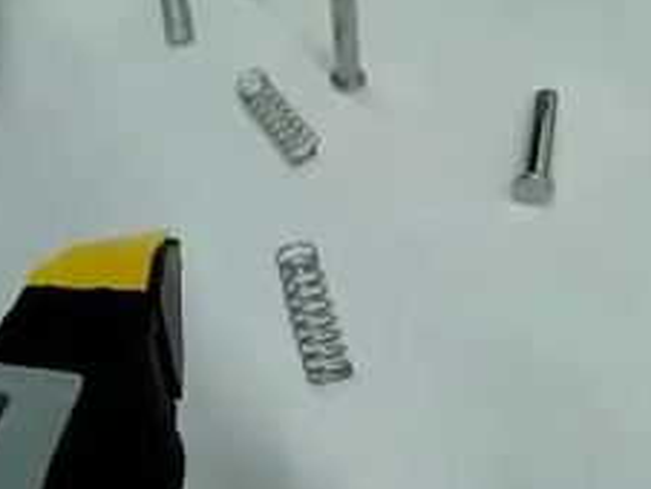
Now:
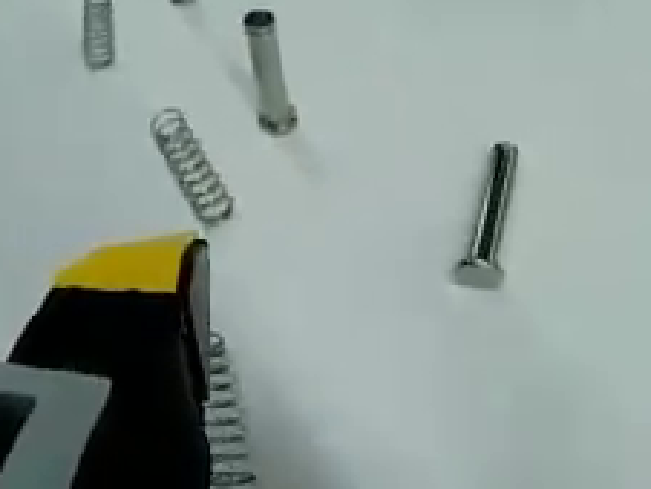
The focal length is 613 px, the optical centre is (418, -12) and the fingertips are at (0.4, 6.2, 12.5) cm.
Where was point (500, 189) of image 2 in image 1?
[545, 124]
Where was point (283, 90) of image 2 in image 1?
[356, 51]
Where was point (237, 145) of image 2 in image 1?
[315, 99]
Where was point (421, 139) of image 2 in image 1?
[474, 90]
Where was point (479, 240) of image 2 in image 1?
[532, 160]
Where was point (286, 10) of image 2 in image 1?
out of view
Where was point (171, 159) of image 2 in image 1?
[256, 113]
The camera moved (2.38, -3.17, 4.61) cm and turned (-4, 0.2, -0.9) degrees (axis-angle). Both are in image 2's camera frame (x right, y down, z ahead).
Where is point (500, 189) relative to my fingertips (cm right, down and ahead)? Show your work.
In image 1: (545, 124)
Lens distortion: small
With the camera's turn undone = (545, 124) rotated by (4, -0.2, 0.9) degrees = (539, 82)
Disparity in y = 82 - 189 = -107 px
Pixels from centre = 82 - (-12) = 94 px
Depth = (focal length · move down - pixels from centre · move ahead) / disparity = (613 · (-3.17) - 94 · 4.61) / (-107) = (-1943.21 - 433.34) / (-107) = -2376.55 / (-107) = 22.2 cm
Right of the camera ≈ 3.1 cm
Down from the camera ≈ 7.6 cm
From the fingertips = (right, down, depth) - fingertips = (3.1, 7.6, 22.2) - (0.4, 6.2, 12.5) = (2.7, 1.4, 9.7) cm
Between the fingers? no
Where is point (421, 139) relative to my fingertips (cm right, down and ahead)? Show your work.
In image 1: (474, 90)
Lens distortion: small
With the camera's turn undone = (474, 90) rotated by (4, -0.2, 0.9) degrees = (470, 47)
Disparity in y = 47 - 139 = -92 px
Pixels from centre = 47 - (-12) = 59 px
Depth = (focal length · move down - pixels from centre · move ahead) / disparity = (613 · (-3.17) - 59 · 4.61) / (-92) = (-1943.21 - 271.99) / (-92) = -2215.2 / (-92) = 24.1 cm
Right of the camera ≈ 0.1 cm
Down from the camera ≈ 6.1 cm
From the fingertips = (right, down, depth) - fingertips = (0.1, 6.1, 24.1) - (0.4, 6.2, 12.5) = (-0.3, -0.1, 11.6) cm
Between the fingers? no
